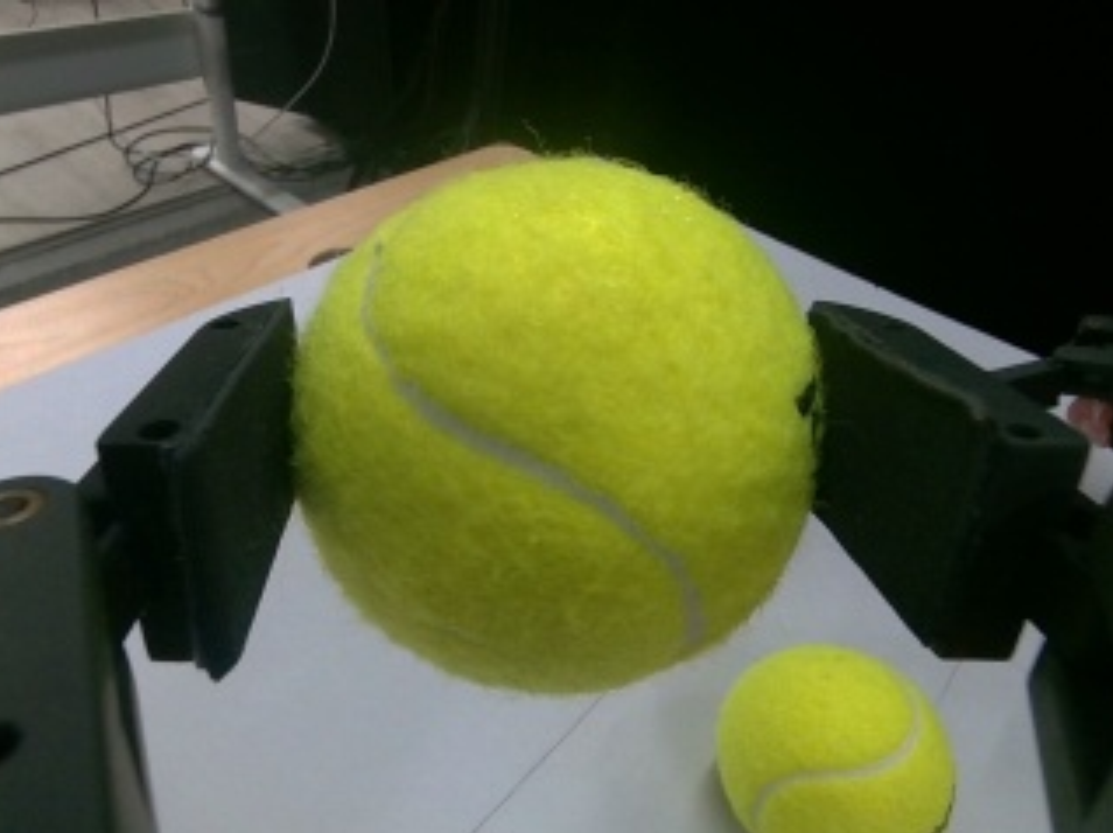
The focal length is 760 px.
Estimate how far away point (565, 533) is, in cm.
6.6
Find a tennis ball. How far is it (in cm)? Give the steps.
Location: (831, 743)
Endpoints: (719, 742), (946, 742)
Size in the image = 946 - 719 = 227 px
True size ~ 6.2 cm
Distance = focal length * true size / size in the image = 760 * 6.2 / 227 = 20.8 cm
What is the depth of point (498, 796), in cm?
24.5
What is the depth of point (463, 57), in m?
1.569
